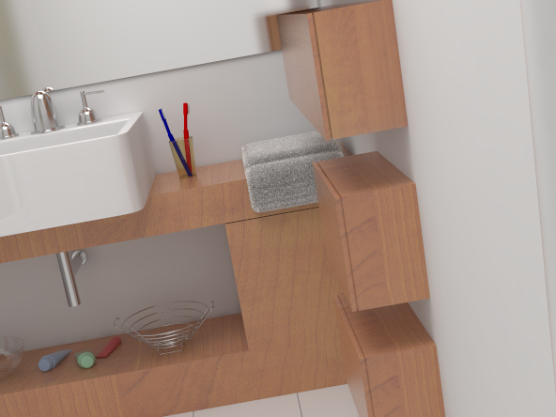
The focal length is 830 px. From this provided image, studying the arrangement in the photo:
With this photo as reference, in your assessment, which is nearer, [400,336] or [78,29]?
[400,336]

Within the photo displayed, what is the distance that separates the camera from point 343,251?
66.6 inches

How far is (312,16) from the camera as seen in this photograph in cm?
159

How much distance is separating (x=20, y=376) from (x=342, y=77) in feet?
5.42

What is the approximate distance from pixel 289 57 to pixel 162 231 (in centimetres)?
67

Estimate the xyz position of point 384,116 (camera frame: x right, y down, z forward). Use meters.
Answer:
(0.21, -0.18, 1.64)

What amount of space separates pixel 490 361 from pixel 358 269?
43 cm

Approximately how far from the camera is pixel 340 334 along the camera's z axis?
7.01ft

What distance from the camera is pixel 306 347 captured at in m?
2.60

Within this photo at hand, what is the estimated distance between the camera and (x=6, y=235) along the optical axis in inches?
89.1

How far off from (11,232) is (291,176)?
806 mm

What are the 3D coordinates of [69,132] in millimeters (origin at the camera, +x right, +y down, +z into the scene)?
(-658, -239, 2617)

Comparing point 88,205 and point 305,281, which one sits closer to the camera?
point 88,205

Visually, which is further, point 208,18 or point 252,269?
point 208,18

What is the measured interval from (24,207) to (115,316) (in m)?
0.77

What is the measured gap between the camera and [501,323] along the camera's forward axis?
123 centimetres

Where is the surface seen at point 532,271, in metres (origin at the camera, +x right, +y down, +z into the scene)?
(0.32, 0.08, 1.05)

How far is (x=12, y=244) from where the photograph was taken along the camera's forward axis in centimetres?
246

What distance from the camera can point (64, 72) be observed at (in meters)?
2.70

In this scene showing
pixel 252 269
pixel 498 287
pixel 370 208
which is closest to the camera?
pixel 498 287

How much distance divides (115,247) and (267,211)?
650 mm

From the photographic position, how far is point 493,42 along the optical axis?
3.41 feet

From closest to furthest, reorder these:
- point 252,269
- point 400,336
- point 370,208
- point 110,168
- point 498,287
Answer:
point 498,287
point 370,208
point 400,336
point 110,168
point 252,269
